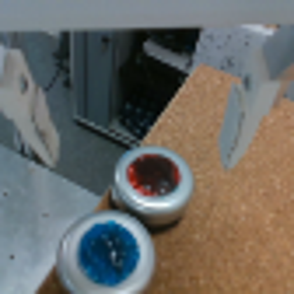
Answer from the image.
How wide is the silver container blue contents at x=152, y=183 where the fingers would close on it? 62 millimeters.
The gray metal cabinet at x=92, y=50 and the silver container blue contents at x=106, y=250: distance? 1395 millimeters.
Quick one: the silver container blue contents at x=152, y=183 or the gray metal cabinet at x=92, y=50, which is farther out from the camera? The gray metal cabinet.
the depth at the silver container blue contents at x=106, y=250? 251 millimeters.
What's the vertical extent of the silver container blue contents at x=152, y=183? 40 millimeters.
